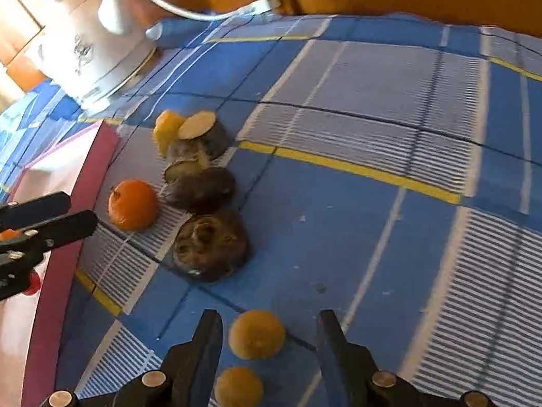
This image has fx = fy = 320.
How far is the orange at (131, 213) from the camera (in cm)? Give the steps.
Actual size ≈ 3.9 cm
Endpoints: (127, 232), (141, 179)
Size in pixels = sqrt((141 - 127)^2 + (232 - 179)^2) = 55 px
Depth = focal length * actual size / size in pixels = 320 * 3.9 / 55 = 22.7 cm
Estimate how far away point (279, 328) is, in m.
0.152
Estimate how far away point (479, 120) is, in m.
0.178
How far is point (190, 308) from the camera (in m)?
0.189
